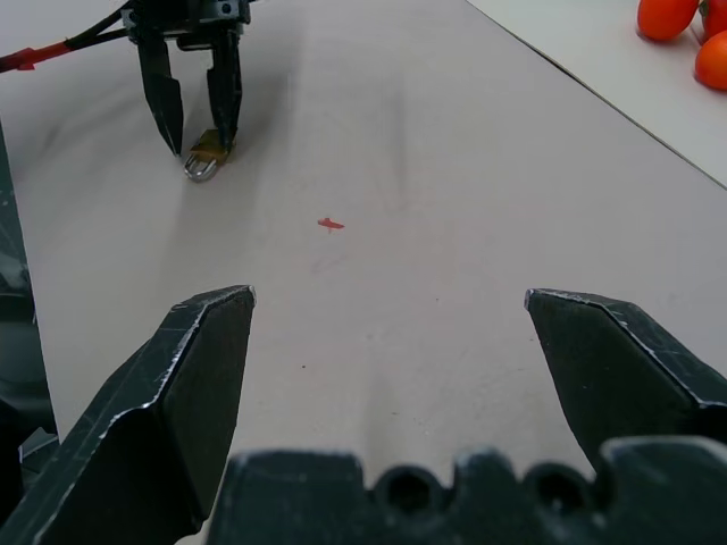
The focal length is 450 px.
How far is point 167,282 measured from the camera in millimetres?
241

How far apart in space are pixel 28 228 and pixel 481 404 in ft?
0.906

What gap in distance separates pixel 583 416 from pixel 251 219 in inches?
8.53

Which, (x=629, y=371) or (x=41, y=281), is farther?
(x=41, y=281)

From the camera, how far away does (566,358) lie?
8.7 centimetres

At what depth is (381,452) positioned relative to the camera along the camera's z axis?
7.36 inches

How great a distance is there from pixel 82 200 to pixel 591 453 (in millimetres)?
302

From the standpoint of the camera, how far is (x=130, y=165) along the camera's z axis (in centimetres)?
29.0

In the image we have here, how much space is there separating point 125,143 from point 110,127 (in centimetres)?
2.2

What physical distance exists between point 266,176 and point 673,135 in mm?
261

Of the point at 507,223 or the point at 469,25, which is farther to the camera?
the point at 469,25

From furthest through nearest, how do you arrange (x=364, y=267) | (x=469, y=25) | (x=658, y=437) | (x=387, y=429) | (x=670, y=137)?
(x=469, y=25) → (x=670, y=137) → (x=364, y=267) → (x=387, y=429) → (x=658, y=437)

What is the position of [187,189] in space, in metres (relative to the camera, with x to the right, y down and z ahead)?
(-0.107, -0.051, 0.278)

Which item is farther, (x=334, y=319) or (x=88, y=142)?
(x=88, y=142)

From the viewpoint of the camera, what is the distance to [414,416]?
0.638 ft

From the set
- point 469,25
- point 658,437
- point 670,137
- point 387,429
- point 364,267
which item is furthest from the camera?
point 469,25

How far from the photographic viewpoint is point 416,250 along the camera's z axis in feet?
0.802

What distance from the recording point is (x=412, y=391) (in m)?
0.201

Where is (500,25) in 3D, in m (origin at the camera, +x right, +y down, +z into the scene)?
(0.114, -0.201, 0.363)

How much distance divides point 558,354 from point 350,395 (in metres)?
0.126

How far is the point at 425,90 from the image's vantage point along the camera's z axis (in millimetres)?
321

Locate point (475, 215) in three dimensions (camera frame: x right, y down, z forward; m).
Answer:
(0.066, -0.032, 0.255)

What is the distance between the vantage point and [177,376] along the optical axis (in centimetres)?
6.1
